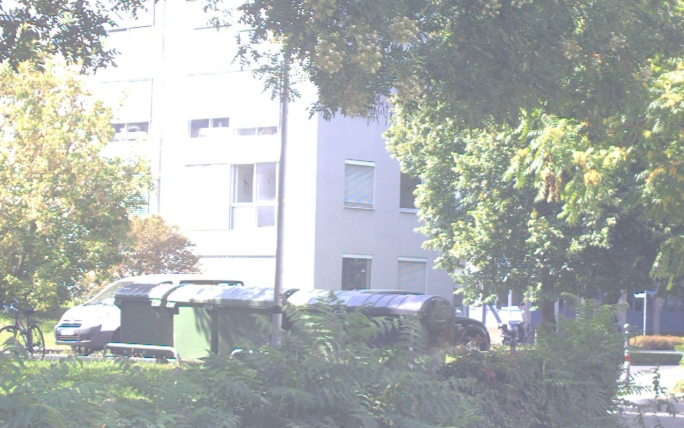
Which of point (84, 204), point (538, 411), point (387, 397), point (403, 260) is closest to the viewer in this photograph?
point (387, 397)

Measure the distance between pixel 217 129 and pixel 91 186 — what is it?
1424 cm

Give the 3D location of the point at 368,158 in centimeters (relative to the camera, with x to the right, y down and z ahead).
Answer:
(87, -183, 6043)

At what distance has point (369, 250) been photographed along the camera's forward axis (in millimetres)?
60366

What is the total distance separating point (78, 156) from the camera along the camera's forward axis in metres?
48.8

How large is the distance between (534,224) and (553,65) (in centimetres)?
2902

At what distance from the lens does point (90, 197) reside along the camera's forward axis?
48975 millimetres

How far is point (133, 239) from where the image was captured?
162ft

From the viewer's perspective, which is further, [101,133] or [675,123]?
[101,133]

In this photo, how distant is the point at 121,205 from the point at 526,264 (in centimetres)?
1432

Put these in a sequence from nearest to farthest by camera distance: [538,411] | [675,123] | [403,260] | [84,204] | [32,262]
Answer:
[538,411]
[675,123]
[84,204]
[32,262]
[403,260]

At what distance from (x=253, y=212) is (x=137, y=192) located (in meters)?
12.4

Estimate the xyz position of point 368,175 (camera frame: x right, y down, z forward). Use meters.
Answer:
(0.86, -1.26, 60.43)

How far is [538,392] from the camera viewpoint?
15902 millimetres

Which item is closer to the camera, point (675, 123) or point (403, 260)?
point (675, 123)

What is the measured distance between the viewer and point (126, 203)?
49.1m

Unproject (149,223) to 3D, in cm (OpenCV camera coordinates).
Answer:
(-616, 30, 5857)

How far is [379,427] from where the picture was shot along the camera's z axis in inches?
412

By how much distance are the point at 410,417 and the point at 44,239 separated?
39307mm

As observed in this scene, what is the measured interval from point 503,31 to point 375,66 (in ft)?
9.41

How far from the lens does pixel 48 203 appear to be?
47.7m

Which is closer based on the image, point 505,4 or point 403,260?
point 505,4

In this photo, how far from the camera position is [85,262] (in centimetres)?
4899
